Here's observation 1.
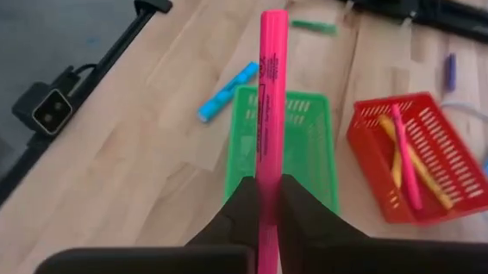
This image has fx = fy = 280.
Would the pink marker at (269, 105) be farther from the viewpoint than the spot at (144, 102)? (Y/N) N
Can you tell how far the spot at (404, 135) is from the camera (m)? 0.348
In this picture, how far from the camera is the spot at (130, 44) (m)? 0.423
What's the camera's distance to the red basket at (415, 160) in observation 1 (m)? 0.358
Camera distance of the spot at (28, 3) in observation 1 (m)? 1.600
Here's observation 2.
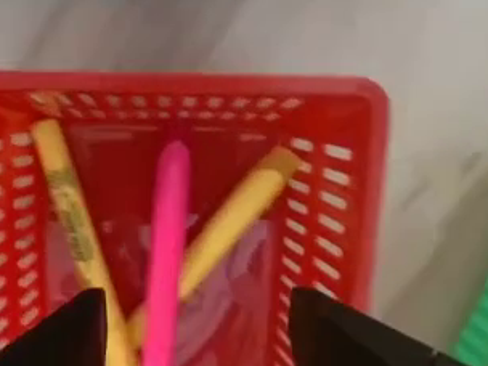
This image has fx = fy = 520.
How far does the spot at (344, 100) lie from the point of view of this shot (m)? 0.141
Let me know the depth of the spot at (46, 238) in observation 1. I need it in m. 0.280
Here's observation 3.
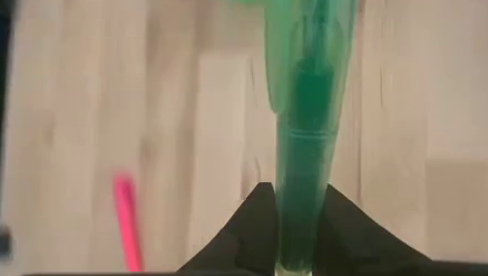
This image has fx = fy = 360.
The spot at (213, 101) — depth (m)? 0.304
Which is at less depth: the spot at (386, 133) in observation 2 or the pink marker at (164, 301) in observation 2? spot at (386, 133) in observation 2
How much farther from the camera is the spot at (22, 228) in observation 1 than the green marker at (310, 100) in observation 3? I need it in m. 0.215
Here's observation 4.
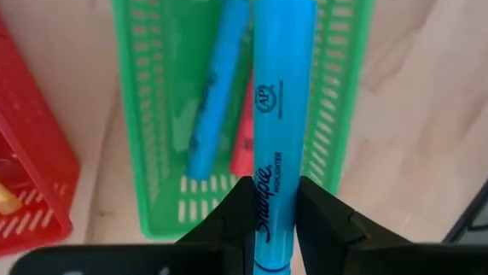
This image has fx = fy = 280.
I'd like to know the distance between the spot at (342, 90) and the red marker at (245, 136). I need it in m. 0.067
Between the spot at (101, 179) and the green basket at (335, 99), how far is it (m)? 0.168
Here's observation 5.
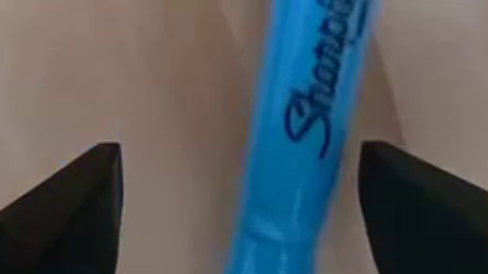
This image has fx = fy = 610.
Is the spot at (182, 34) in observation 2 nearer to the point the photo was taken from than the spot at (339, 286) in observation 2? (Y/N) N
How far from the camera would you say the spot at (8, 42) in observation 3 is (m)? 0.362
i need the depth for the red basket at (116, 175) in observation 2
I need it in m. 0.184
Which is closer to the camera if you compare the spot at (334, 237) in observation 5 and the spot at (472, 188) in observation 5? spot at (472, 188) in observation 5
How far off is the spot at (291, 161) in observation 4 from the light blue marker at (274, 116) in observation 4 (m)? 0.016
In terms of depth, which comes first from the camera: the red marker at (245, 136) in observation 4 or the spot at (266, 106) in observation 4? spot at (266, 106) in observation 4
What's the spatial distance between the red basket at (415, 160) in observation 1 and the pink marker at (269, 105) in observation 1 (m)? 0.340
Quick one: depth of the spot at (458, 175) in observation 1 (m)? 0.336
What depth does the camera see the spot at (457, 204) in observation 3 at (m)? 0.254
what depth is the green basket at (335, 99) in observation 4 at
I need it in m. 0.153
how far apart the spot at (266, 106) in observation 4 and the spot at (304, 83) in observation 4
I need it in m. 0.013
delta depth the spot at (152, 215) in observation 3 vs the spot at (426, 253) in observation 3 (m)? 0.054
